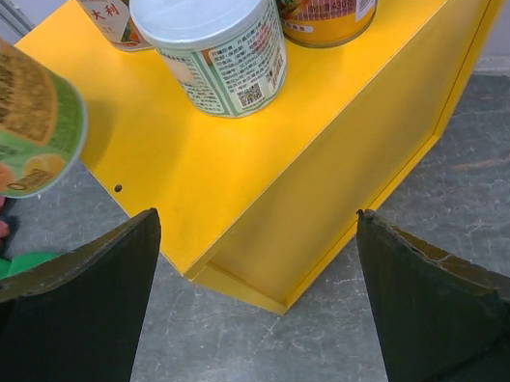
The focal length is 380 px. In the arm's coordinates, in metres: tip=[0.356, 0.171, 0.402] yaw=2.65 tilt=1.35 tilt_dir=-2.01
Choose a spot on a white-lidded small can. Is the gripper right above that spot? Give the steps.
White-lidded small can: at (202, 2)
Spot straight below the gripper: (320, 319)
Gap right in the image ~ -0.017 m
Gap up in the image ~ 0.092 m
Image right, in the arm's axes = (cos(yaw), sin(yaw)) = (cos(2.65), sin(2.65)) = (-0.882, 0.472)
Image up, in the arm's axes = (-sin(yaw), cos(yaw)) = (-0.472, -0.882)
Move = gap right * image right + gap up * image up = -0.017 * (-0.882, 0.472) + 0.092 * (-0.472, -0.882) = (-0.028, -0.089) m
Target = tip + move = (0.356, 0.171) + (-0.028, -0.089) = (0.328, 0.082) m
Length of the move = sqrt((-0.028)**2 + (-0.089)**2) = 0.093 m
Lined up (within 0.02 m)? 0.093 >= 0.02, so no
